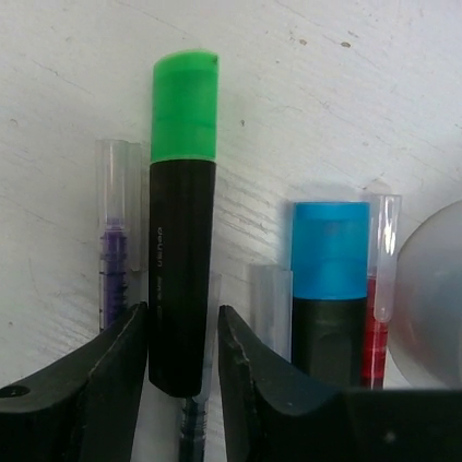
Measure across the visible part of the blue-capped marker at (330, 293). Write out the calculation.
Physical size ~ 2.5 cm
Opposite edges: (292, 292), (365, 294)
Apparent size = sqrt((365 - 292)**2 + (294 - 292)**2) = 73 px
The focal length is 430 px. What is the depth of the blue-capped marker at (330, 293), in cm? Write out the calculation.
Distance = focal length * physical size / apparent size = 430 * 2.5 / 73 = 14.7 cm
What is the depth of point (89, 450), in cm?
7.6
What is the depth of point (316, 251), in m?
0.14
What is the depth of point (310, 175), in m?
0.15
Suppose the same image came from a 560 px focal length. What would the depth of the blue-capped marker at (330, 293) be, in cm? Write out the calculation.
Distance = focal length * physical size / apparent size = 560 * 2.5 / 73 = 19.2 cm
